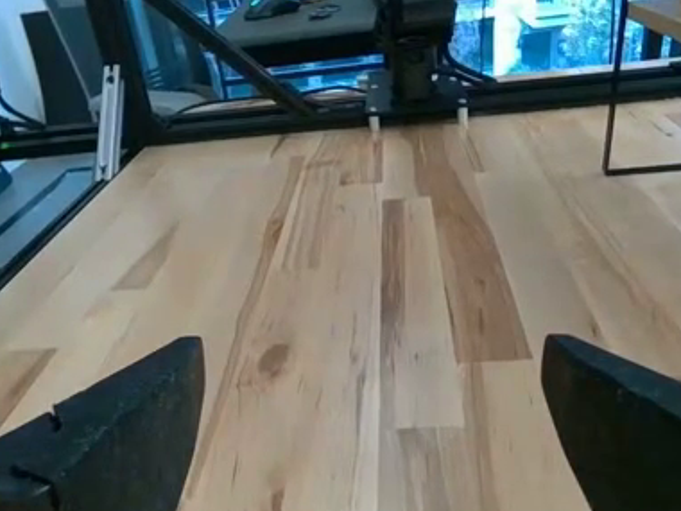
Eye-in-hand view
> Which is farther away in this picture, pixel (x=465, y=169) or pixel (x=336, y=147)?
pixel (x=336, y=147)
> Is pixel (x=615, y=436) more remote from the camera than pixel (x=556, y=223)?
no
> Measured from the camera, is pixel (x=264, y=230) farther than pixel (x=613, y=291)?
yes
